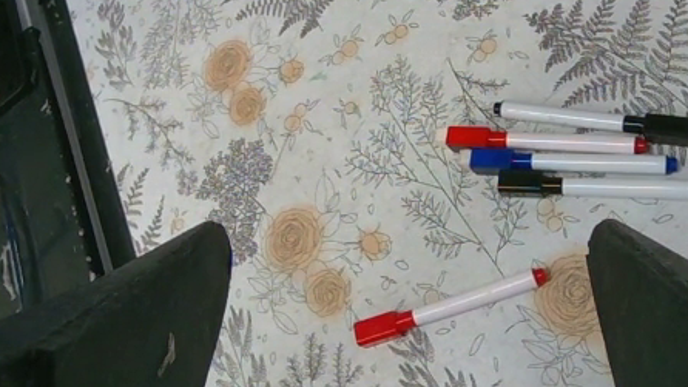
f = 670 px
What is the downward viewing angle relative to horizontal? 57°
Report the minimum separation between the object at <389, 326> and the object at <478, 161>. 5.0 cm
